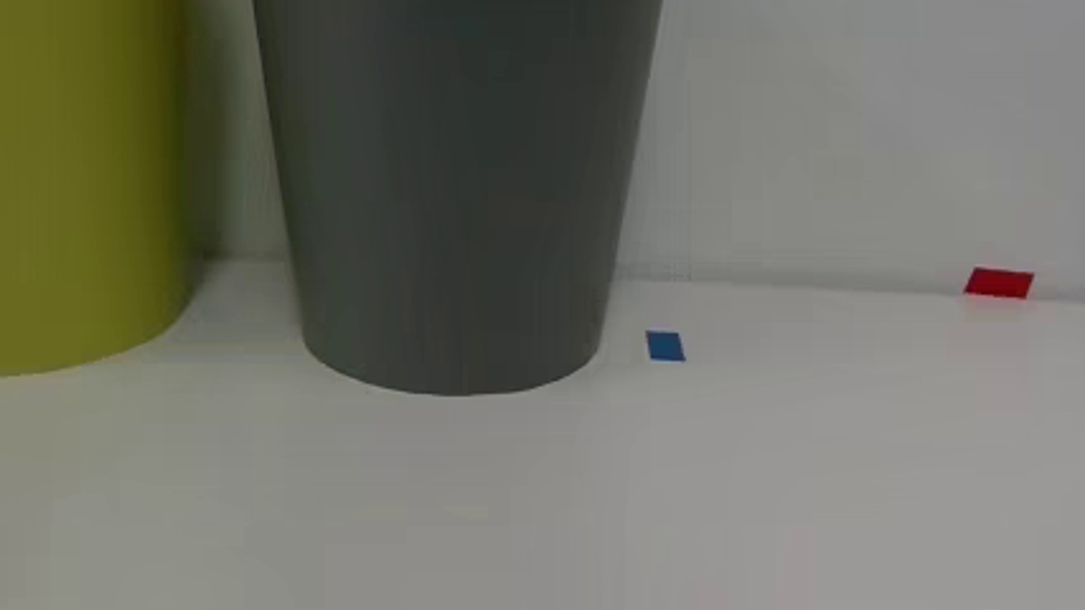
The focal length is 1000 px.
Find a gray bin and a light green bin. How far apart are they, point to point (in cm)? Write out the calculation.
Gray bin: pixel (458, 108), depth ≈ 40.3 cm
Light green bin: pixel (92, 97), depth ≈ 41.8 cm
Gap in the image plane ≈ 15.7 cm
Depth gap = 41.8 - 40.3 = 1.5 cm
Straight-line distance = √(gap in the image plane² + depth gap²) = √(15.7² + 1.5²) = 15.8 cm
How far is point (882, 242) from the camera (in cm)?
65.4
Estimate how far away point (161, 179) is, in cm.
47.2
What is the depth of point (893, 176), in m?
0.633
